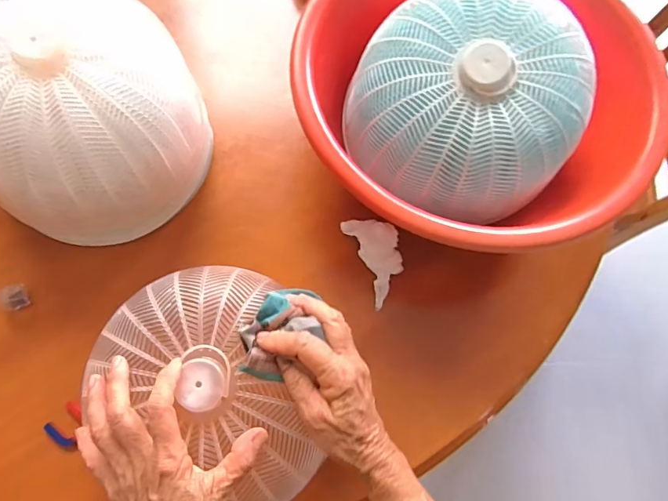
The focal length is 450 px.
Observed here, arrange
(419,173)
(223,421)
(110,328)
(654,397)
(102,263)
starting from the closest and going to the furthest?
1. (223,421)
2. (110,328)
3. (419,173)
4. (102,263)
5. (654,397)

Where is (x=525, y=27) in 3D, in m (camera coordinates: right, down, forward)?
(0.168, -0.196, 0.421)

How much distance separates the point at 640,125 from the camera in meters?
0.47

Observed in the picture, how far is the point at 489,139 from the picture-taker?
41.5 cm

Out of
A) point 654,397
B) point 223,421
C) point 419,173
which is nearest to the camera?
point 223,421

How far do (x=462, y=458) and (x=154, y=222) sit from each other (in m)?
1.27

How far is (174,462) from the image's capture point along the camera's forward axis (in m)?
0.30

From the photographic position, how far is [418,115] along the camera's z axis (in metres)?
0.42

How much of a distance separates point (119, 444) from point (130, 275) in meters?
0.22

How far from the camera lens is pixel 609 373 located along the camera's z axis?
1263 mm

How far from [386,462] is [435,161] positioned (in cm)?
26.3

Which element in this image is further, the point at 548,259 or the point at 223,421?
the point at 548,259

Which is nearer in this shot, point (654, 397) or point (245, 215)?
point (245, 215)

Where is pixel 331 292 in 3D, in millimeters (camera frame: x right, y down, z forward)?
(-4, 48, 503)

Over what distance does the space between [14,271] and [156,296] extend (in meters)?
0.22

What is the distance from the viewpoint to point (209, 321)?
0.37 metres

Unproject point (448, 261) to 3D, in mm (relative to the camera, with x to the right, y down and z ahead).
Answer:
(123, 13, 498)

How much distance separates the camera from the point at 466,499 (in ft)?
4.45

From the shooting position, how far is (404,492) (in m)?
0.32

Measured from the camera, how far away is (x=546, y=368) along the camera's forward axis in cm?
135.7

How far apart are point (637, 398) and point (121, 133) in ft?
4.64

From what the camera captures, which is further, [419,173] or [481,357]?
[481,357]

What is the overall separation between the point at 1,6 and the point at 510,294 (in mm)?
574
